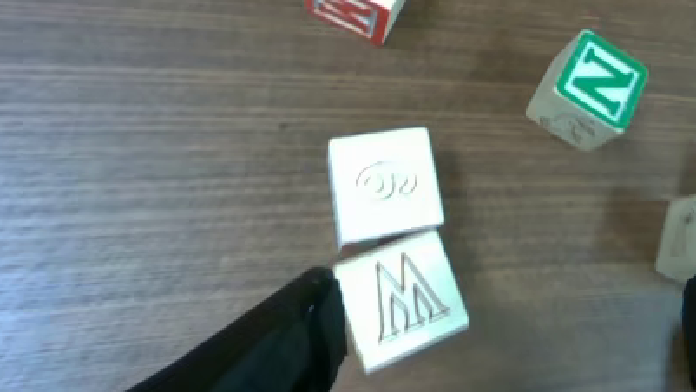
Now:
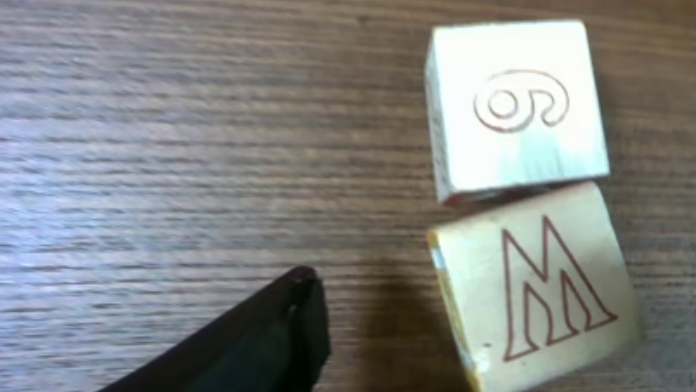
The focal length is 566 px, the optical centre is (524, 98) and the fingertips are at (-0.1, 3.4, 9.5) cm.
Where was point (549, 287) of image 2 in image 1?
[406, 295]
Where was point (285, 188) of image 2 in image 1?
[231, 247]
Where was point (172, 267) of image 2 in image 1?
[155, 307]
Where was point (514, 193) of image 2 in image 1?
[384, 239]
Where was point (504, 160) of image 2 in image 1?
[376, 219]
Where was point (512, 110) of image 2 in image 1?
[380, 187]
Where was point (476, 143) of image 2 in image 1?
[358, 209]
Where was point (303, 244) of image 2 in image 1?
[247, 283]
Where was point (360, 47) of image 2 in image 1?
[281, 146]
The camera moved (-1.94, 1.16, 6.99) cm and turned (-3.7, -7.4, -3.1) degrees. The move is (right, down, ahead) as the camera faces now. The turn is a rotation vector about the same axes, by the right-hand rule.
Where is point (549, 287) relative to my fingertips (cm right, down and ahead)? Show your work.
Match in image 1: (406, 295)
Lens distortion: small
Corrected for the turn = (406, 295) rotated by (3.7, 7.4, 3.1) degrees = (473, 247)
Parallax in x = 473 - 549 = -76 px
Pixels from centre = 473 - 524 = -51 px
Depth = (focal length · move right - pixels from centre · move ahead) / parallax = (566 · (-1.94) - (-51) · 6.99) / (-76) = (-1098.04 - (-356.49)) / (-76) = -741.55 / (-76) = 9.8 cm
Right of the camera = (x - centre x) · depth / focal length = (549 - 524) · 9.8 / 566 = 0.4 cm
Down from the camera = (y - centre y) · depth / focal length = (287 - 98) · 9.8 / 566 = 3.3 cm
From the fingertips = (right, down, depth) - fingertips = (0.4, 3.3, 9.8) - (-0.1, 3.4, 9.5) = (0.5, -0.1, 0.3) cm
Between the fingers? yes
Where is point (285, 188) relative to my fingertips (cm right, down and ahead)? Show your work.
Match in image 1: (231, 247)
Lens distortion: small
Corrected for the turn = (231, 247) rotated by (3.7, 7.4, 3.1) degrees = (316, 188)
Parallax in x = 316 - 285 = 31 px
Pixels from centre = 316 - 524 = -208 px
Depth = (focal length · move right - pixels from centre · move ahead) / parallax = (566 · (-1.94) - (-208) · 6.99) / 31 = (-1098.04 - (-1453.92)) / 31 = 355.88 / 31 = 11.5 cm
Right of the camera = (x - centre x) · depth / focal length = (285 - 524) · 11.5 / 566 = -4.9 cm
Down from the camera = (y - centre y) · depth / focal length = (188 - 98) · 11.5 / 566 = 1.8 cm
From the fingertips = (right, down, depth) - fingertips = (-4.9, 1.8, 11.5) - (-0.1, 3.4, 9.5) = (-4.8, -1.6, 2.0) cm
Between the fingers? no
